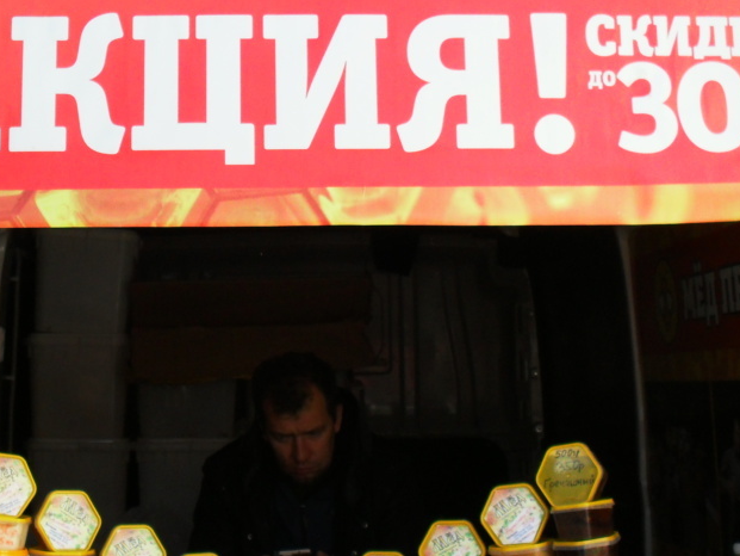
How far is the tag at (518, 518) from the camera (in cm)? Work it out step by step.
Edges: (480, 515), (547, 515)
Physical size ≈ 10.9 cm
Apparent size = 547 - 480 = 67 px
Focal length ≈ 1440 px
Distance = focal length · physical size / apparent size = 1440 · 10.9 / 67 = 234.3 cm
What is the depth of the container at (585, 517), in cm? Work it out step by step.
Edges: (550, 515), (613, 503)
Physical size ≈ 11.1 cm
Apparent size = √((613 - 550)² + (515 - 503)²) = 64 px
Distance = focal length · physical size / apparent size = 1440 · 11.1 / 64 = 249.8 cm
